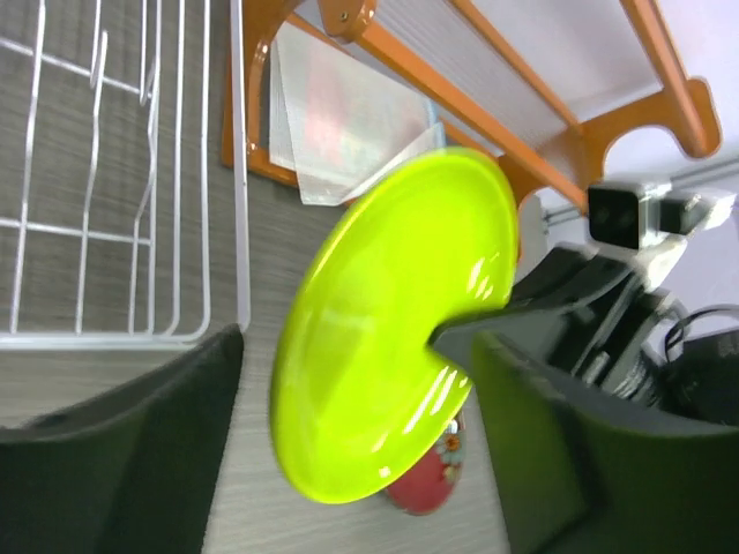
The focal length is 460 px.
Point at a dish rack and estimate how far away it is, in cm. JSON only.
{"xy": [104, 222], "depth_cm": 30.5}
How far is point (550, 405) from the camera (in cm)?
8.6
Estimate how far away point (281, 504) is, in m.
0.358
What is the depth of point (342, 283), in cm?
16.1
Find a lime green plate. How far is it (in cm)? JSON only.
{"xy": [419, 254], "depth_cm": 19.4}
